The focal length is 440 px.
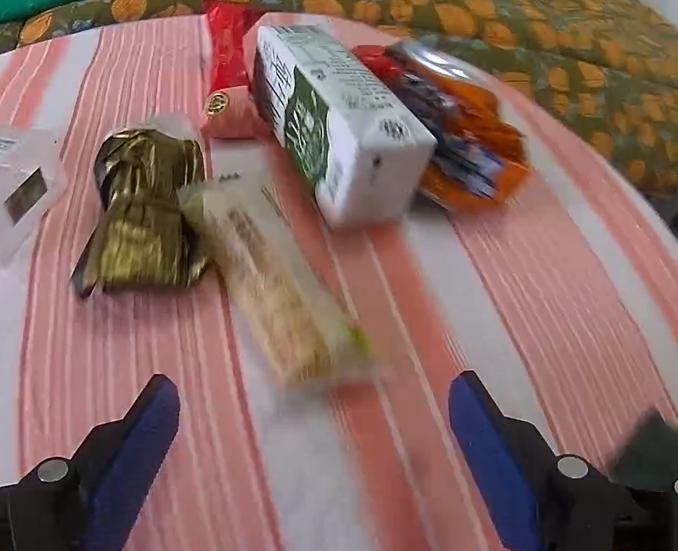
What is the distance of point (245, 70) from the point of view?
21.6 centimetres

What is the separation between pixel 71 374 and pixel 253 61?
0.183 meters

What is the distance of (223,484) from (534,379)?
12.6 centimetres

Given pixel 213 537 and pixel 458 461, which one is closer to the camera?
pixel 213 537

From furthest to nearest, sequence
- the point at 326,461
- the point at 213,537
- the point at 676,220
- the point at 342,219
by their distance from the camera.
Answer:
the point at 676,220
the point at 342,219
the point at 326,461
the point at 213,537

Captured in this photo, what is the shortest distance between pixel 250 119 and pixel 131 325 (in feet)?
0.401

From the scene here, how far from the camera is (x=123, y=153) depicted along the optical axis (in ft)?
0.518

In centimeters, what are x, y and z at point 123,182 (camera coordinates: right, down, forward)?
(-8.5, -3.7, 15.6)

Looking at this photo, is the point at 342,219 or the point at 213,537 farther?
the point at 342,219

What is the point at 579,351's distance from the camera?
177 millimetres

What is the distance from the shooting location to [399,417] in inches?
5.83

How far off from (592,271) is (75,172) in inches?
11.00

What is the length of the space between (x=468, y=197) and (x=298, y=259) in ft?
0.311

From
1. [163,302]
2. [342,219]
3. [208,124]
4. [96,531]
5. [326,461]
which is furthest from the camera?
[208,124]

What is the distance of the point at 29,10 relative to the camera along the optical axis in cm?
29.5

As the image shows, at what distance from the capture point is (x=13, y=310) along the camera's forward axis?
0.142 meters

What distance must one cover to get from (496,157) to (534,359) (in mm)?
94

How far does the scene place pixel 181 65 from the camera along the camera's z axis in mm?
264

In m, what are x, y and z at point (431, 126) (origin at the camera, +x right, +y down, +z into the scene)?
(0.045, -0.071, 0.198)

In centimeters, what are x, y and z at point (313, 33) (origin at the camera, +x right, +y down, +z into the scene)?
(-1.3, -13.1, 21.2)

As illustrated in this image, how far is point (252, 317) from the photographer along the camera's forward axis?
6.02 inches

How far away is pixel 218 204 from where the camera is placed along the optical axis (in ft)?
0.533

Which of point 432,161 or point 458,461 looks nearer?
point 458,461
